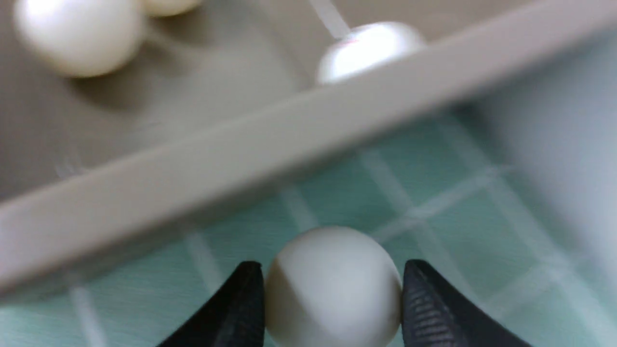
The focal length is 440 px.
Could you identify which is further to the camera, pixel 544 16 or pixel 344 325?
pixel 544 16

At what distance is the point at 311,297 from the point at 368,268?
0.052 feet

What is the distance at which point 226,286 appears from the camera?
10.0cm

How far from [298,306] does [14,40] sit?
5.99 inches

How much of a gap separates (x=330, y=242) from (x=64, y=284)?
84 millimetres

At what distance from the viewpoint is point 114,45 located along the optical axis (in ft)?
0.52

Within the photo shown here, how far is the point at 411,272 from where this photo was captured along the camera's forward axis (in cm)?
10.6

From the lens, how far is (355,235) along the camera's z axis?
0.379ft

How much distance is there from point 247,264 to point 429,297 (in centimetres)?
4.6

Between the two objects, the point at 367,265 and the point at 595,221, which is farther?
the point at 595,221

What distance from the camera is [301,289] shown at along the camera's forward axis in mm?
105

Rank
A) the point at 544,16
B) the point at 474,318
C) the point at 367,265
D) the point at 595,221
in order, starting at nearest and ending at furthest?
the point at 474,318, the point at 367,265, the point at 544,16, the point at 595,221

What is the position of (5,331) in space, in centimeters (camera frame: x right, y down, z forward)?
(-8.9, 4.3, 12.5)

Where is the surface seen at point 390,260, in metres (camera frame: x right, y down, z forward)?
(0.019, 0.021, 0.115)

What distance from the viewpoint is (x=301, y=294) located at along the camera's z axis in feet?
0.34

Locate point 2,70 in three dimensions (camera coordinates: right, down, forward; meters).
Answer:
(-0.115, -0.041, 0.160)

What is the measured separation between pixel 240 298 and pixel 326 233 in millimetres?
30

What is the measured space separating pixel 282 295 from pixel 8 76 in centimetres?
13.3

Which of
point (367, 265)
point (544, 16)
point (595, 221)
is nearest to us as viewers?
point (367, 265)

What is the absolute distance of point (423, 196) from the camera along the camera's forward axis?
169 millimetres

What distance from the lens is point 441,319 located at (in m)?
0.09

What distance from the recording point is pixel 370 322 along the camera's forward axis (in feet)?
0.34

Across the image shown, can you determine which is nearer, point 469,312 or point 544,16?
point 469,312
